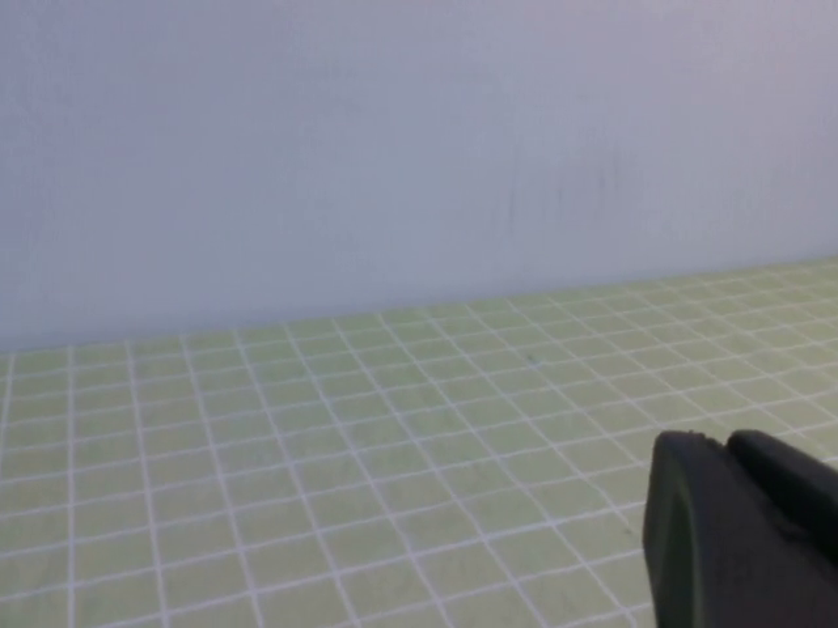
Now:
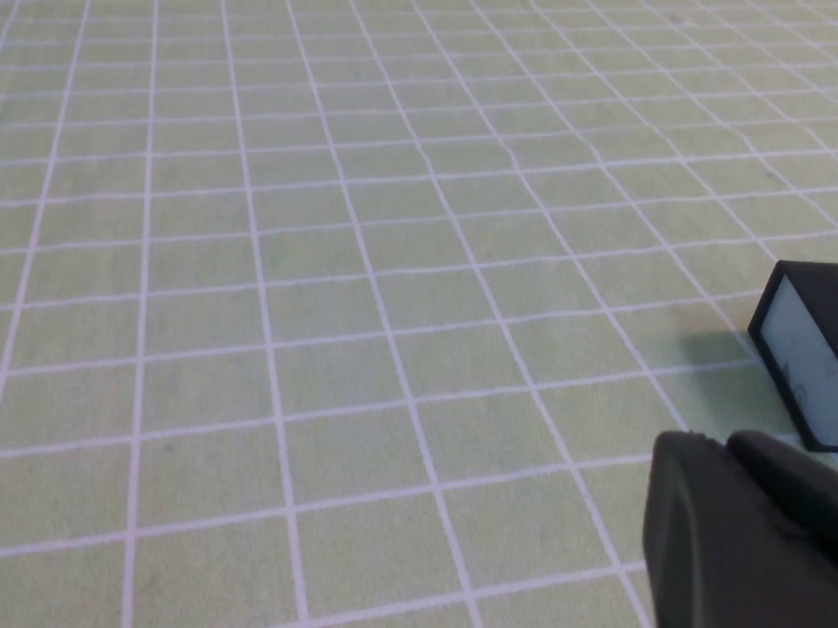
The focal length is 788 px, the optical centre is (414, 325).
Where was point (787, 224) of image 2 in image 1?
[642, 590]
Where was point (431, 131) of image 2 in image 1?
[326, 520]
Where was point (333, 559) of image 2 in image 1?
out of view
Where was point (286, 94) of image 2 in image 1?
[192, 494]
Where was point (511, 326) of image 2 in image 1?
out of view
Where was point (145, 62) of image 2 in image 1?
[60, 473]
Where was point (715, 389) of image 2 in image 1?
out of view
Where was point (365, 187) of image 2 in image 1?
[268, 600]
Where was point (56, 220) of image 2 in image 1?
out of view
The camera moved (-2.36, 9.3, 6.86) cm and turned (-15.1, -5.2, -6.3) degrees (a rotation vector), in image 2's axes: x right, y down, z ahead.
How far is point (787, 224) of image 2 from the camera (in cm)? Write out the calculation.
Same point in image 1: (642, 590)
Lens distortion: small
Without the rotation = (642, 590) rotated by (15.1, 5.2, 6.3) degrees = (688, 404)
Shift in y = 404 - 224 = 180 px
Pixels from centre = 404 - 325 = 79 px
Depth = (focal length × move down - pixels from centre × move ahead) / shift = (788 × 9.3 - 79 × 6.86) / 180 = (7328.4 - 541.94) / 180 = 6786.46 / 180 = 37.7 cm
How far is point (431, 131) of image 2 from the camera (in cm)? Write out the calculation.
Same point in image 1: (326, 520)
Lens distortion: small
Without the rotation = (326, 520) rotated by (15.1, 5.2, 6.3) degrees = (391, 302)
Shift in y = 302 - 131 = 171 px
Pixels from centre = 302 - 325 = -23 px
Depth = (focal length × move down - pixels from centre × move ahead) / shift = (788 × 9.3 - (-23) × 6.86) / 171 = (7328.4 - (-157.78)) / 171 = 7486.18 / 171 = 43.8 cm
